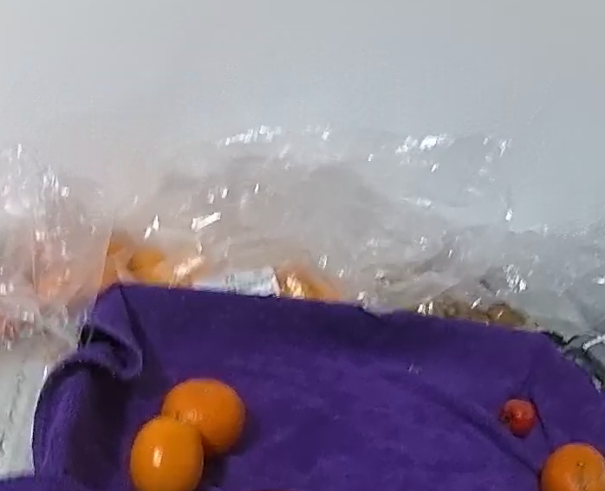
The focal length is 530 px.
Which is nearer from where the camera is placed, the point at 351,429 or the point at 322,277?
the point at 351,429

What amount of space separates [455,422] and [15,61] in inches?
16.20

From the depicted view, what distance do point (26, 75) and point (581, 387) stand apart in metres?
0.471

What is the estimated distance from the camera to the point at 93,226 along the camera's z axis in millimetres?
336

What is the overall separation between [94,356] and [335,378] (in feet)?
0.502

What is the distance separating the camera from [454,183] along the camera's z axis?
410 mm

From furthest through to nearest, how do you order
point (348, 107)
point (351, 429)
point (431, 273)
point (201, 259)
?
point (348, 107) → point (431, 273) → point (201, 259) → point (351, 429)

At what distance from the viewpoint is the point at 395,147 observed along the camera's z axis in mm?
403

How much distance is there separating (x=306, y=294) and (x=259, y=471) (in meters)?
0.155

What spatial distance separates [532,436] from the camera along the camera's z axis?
305 millimetres

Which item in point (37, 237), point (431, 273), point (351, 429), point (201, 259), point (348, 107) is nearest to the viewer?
point (351, 429)

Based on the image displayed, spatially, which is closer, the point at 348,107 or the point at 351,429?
the point at 351,429

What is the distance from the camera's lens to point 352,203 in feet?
1.375

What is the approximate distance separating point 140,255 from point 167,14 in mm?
193

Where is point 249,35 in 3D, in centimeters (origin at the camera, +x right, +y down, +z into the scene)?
(-3.9, -16.9, 40.0)

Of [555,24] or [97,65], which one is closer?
[97,65]

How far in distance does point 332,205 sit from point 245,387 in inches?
6.66

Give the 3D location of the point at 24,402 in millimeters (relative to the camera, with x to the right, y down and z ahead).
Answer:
(-149, 76, 250)

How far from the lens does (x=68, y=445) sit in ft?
0.596

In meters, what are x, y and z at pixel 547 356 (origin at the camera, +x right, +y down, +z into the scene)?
(0.188, 0.074, 0.373)

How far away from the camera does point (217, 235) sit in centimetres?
36.5

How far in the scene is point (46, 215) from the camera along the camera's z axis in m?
0.321

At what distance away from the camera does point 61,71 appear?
0.374 m
